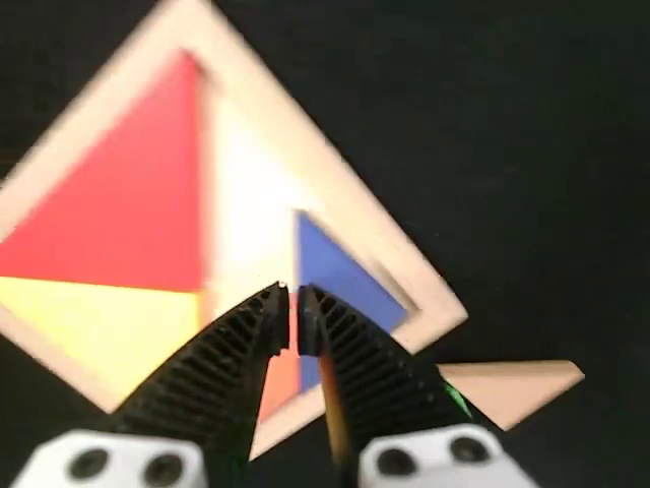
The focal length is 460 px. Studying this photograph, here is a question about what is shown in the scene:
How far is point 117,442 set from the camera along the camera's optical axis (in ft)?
0.249

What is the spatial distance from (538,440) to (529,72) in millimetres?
136

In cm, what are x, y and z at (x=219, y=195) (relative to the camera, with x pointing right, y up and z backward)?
(-3.5, 1.5, -13.8)

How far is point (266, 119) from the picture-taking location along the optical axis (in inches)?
5.10

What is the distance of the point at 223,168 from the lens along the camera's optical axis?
13.5 cm

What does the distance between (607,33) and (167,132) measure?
0.124 meters

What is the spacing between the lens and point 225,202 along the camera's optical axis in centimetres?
13.9

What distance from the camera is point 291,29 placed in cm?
12.1

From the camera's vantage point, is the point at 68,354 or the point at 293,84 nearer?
the point at 293,84

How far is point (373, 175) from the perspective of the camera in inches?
5.39

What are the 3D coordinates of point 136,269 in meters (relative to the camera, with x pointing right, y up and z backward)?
(-0.063, -0.008, -0.146)

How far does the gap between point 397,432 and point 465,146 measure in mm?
85

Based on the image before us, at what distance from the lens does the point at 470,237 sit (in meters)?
0.145

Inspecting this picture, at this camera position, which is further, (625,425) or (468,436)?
(625,425)

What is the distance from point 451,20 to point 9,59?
0.118 meters

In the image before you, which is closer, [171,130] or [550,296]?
[171,130]

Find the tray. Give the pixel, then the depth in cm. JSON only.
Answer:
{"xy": [325, 182], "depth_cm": 13.7}

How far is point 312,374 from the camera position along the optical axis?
162 millimetres
